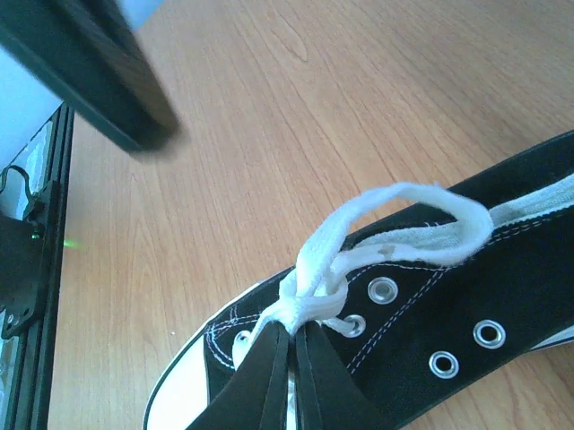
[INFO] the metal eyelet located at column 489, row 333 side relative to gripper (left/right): right
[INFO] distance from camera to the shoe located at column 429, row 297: 4.6 in
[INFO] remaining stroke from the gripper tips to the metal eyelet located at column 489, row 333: 0.5 in
